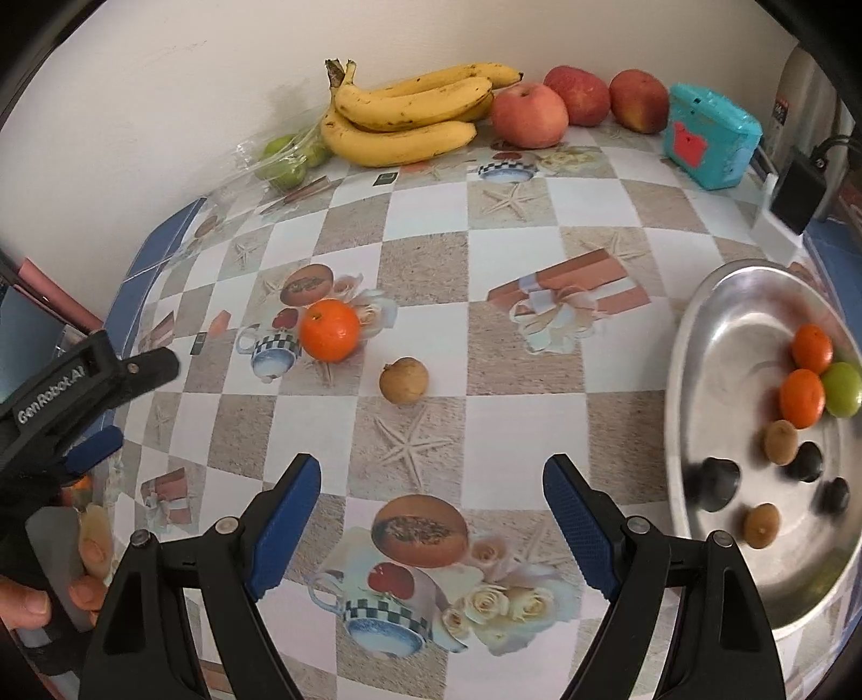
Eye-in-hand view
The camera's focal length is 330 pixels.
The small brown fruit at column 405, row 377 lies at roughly 17 centimeters from the camera.
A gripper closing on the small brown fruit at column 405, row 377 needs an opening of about 3 centimeters.
